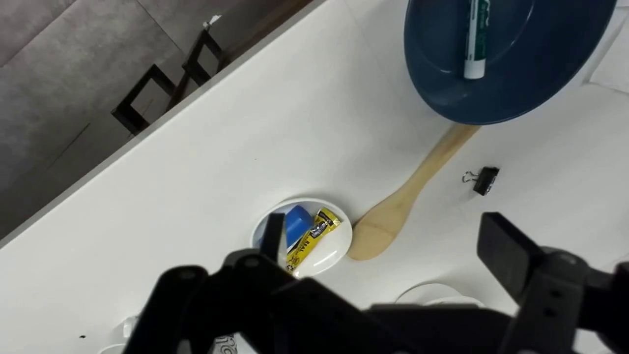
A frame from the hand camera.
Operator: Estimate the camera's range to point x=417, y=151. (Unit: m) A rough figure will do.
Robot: Around 0.41 metres.
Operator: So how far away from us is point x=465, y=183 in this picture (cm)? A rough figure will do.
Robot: Around 45 centimetres.
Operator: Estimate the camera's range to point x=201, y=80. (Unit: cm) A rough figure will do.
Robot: Around 41 centimetres.
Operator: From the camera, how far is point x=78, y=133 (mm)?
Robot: Around 1158 millimetres.
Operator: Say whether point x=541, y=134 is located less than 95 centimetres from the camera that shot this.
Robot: Yes.
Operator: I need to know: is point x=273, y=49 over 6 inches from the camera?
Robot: Yes.
